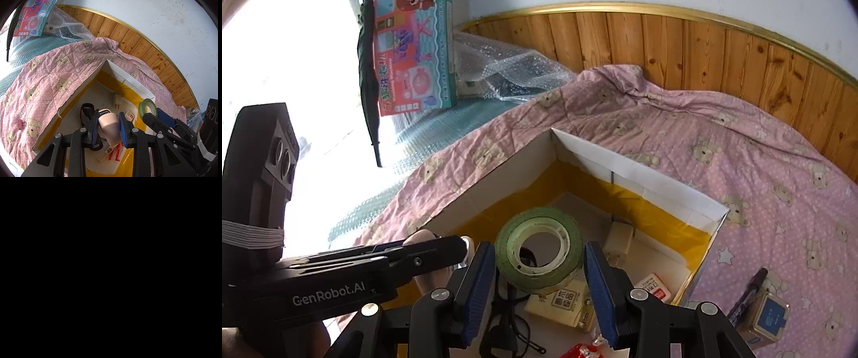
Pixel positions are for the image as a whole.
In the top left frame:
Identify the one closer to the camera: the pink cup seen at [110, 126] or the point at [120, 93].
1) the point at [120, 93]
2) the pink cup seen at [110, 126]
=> 2
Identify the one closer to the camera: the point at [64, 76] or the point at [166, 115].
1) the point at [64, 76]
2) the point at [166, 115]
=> 2
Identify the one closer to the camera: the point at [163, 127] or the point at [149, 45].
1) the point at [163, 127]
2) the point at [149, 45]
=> 1
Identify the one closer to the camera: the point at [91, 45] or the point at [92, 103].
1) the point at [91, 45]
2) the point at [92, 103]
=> 2
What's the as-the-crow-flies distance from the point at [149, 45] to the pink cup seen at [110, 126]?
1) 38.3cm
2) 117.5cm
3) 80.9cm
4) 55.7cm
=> 4
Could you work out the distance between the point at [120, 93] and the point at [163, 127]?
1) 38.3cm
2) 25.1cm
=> 2
